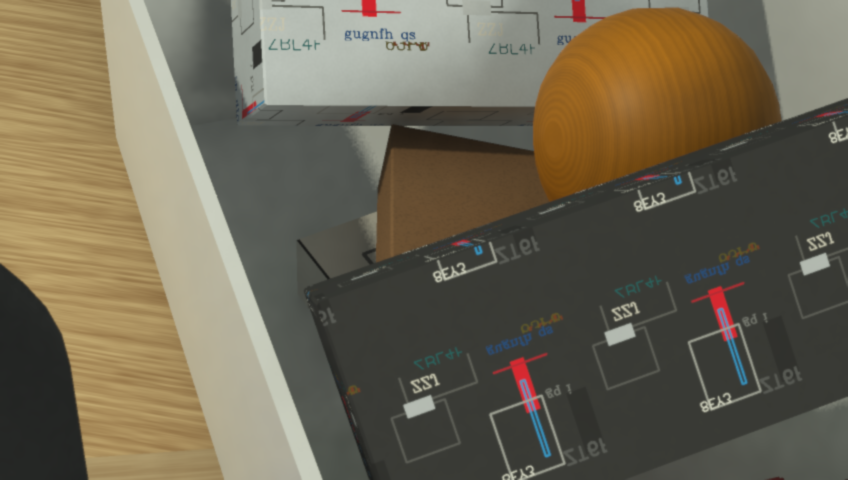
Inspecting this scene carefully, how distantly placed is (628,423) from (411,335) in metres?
0.060

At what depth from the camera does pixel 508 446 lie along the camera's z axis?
40.9 cm

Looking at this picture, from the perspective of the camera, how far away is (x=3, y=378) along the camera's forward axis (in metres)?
0.248

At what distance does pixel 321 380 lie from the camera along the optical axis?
583 millimetres

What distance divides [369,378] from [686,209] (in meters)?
0.092

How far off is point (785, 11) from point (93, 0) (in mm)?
327

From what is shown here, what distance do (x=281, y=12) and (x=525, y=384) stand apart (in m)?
0.202

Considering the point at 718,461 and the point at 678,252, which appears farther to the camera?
the point at 718,461

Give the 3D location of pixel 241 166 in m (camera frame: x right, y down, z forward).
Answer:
(-0.076, -0.031, 0.672)

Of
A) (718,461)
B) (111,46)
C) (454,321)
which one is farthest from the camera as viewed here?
(111,46)

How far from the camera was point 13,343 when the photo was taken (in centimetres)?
25.4

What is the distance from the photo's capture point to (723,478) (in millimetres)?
555

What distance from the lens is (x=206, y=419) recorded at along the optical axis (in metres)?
0.568

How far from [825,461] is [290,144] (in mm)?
259

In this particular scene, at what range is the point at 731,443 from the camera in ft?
1.862

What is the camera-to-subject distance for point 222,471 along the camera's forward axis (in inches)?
21.72

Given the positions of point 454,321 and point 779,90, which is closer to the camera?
point 454,321

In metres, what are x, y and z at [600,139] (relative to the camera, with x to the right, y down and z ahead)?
(0.054, -0.031, 0.496)

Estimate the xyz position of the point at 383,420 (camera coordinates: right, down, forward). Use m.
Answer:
(-0.010, 0.045, 0.405)

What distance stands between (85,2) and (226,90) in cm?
12.1

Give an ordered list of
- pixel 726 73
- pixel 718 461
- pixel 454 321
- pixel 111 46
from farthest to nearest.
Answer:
pixel 111 46, pixel 718 461, pixel 726 73, pixel 454 321

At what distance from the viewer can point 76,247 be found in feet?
2.089

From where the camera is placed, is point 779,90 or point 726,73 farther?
point 779,90
